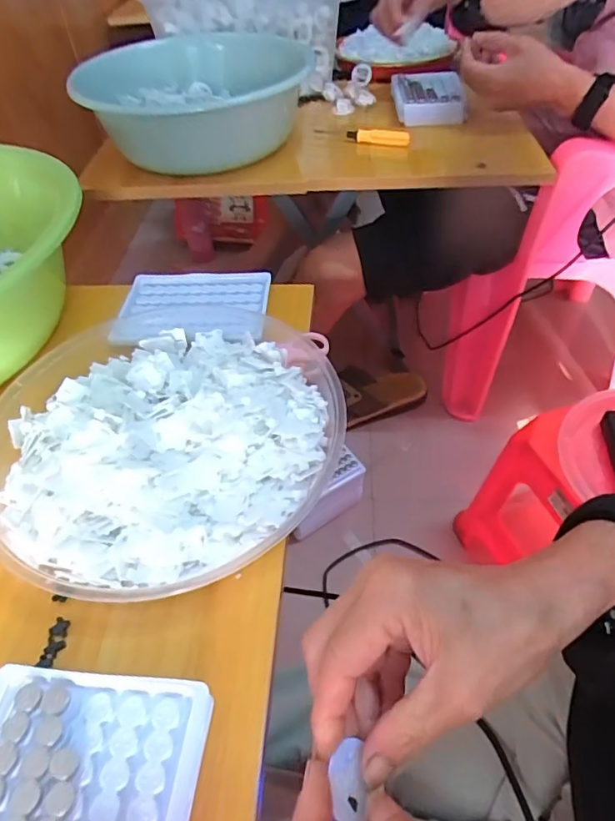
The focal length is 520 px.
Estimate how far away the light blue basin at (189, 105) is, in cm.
65.6
